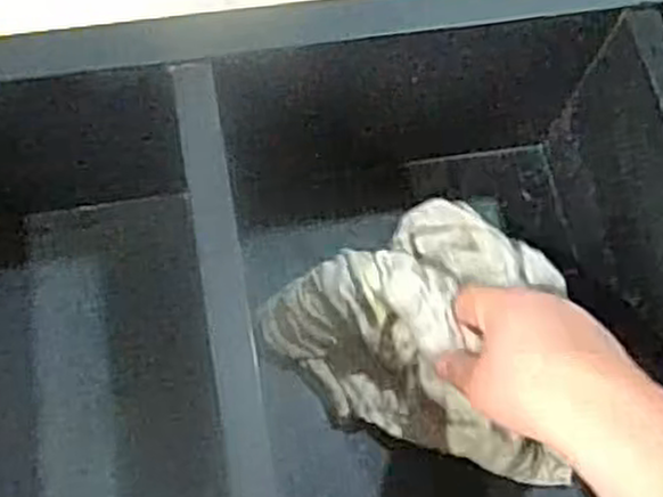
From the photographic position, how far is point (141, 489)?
53.7 cm

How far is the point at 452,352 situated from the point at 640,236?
13.3 cm

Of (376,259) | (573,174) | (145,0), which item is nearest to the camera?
(376,259)

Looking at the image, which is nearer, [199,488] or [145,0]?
[199,488]

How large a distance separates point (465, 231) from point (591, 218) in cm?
8.8

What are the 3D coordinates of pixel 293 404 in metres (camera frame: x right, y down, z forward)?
(-0.024, 0.098, 0.559)

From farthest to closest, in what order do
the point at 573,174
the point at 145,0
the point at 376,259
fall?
the point at 145,0 > the point at 573,174 > the point at 376,259

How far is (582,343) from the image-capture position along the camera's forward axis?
1.463ft

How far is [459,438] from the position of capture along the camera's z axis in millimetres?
535

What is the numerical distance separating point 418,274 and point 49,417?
247mm

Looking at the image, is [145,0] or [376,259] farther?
[145,0]

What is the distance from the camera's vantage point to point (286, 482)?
1.802 ft

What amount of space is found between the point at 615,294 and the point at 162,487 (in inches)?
12.18

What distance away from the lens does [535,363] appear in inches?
17.02

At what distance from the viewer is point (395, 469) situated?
55.5cm

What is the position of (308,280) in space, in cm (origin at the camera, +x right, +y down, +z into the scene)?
(-1.4, 2.0, 54.3)

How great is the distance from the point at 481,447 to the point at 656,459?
0.15 metres

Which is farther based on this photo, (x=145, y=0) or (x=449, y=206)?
(x=145, y=0)

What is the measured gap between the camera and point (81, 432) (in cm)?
54.7

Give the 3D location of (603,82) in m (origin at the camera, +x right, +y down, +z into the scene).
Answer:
(0.167, -0.102, 0.547)

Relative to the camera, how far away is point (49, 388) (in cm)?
55.7

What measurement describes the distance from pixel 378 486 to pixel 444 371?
0.09m

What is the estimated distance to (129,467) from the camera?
54.1 cm
